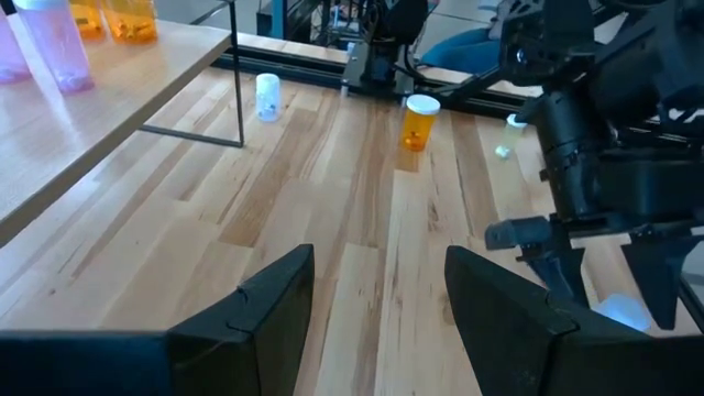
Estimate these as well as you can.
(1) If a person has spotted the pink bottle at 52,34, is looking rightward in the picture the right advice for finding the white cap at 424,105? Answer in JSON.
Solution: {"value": "yes"}
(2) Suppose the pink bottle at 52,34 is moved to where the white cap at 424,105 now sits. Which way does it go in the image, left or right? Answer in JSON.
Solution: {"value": "right"}
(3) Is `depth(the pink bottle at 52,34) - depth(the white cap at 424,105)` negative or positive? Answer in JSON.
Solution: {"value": "negative"}
